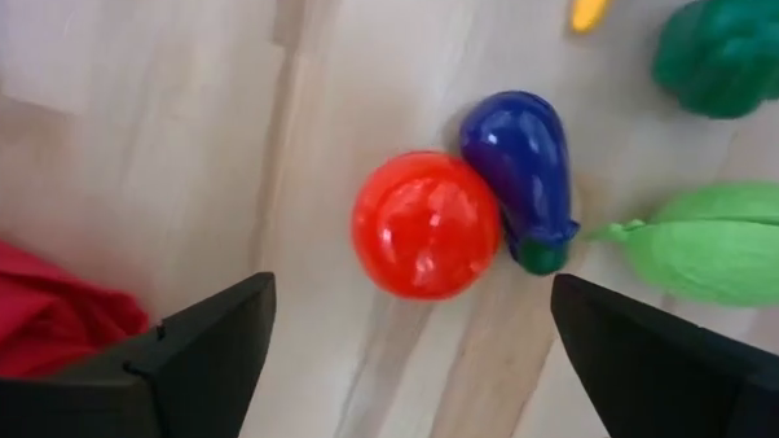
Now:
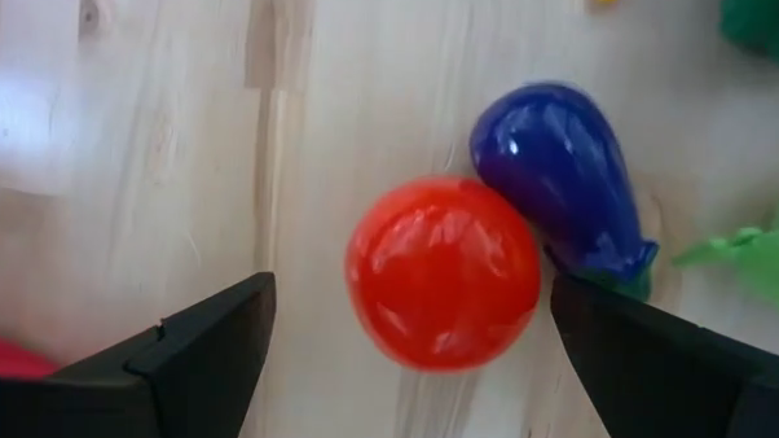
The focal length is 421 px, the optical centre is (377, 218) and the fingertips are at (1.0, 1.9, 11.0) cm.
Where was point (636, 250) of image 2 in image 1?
[564, 228]
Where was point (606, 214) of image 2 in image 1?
[551, 200]
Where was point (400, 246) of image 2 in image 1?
[401, 205]
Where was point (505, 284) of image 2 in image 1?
[476, 242]
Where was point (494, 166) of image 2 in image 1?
[477, 151]
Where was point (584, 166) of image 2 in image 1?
[542, 163]
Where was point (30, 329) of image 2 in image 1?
[27, 234]
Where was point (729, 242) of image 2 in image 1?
[622, 228]
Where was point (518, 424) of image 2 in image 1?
[455, 344]
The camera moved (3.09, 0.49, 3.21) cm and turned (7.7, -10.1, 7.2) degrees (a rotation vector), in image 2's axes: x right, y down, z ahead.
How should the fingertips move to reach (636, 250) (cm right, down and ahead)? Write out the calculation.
Same point in image 1: (564, 228)
Lens distortion: small
Corrected for the turn = (564, 228) rotated by (-7.7, 10.1, -7.2) degrees = (667, 258)
Disparity in x = 667 - 636 = 31 px
Pixels from centre = 667 - 377 = 290 px
Depth = (focal length · move right - pixels from centre · move ahead) / disparity = (421 · 3.09 - 290 · 3.21) / 31 = (1300.89 - 930.9) / 31 = 369.99 / 31 = 11.9 cm
Right of the camera = (x - centre x) · depth / focal length = (636 - 377) · 11.9 / 421 = 7.3 cm
Down from the camera = (y - centre y) · depth / focal length = (250 - 218) · 11.9 / 421 = 0.9 cm
Offset = (right, down, depth) - fingertips = (7.3, 0.9, 11.9) - (1.0, 1.9, 11.0) = (6.3, -1.0, 0.9) cm
If I closed now, would that point be between the fingertips? no
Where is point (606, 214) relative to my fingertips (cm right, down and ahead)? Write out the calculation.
Same point in image 1: (551, 200)
Lens distortion: small
Corrected for the turn = (551, 200) rotated by (-7.7, 10.1, -7.2) degrees = (645, 229)
Disparity in x = 645 - 606 = 39 px
Pixels from centre = 645 - 377 = 268 px
Depth = (focal length · move right - pixels from centre · move ahead) / disparity = (421 · 3.09 - 268 · 3.21) / 39 = (1300.89 - 860.28) / 39 = 440.61 / 39 = 11.3 cm
Right of the camera = (x - centre x) · depth / focal length = (606 - 377) · 11.3 / 421 = 6.1 cm
Down from the camera = (y - centre y) · depth / focal length = (214 - 218) · 11.3 / 421 = -0.1 cm
Offset = (right, down, depth) - fingertips = (6.1, -0.1, 11.3) - (1.0, 1.9, 11.0) = (5.1, -2.0, 0.3) cm
If I closed now, would that point be between the fingertips? no
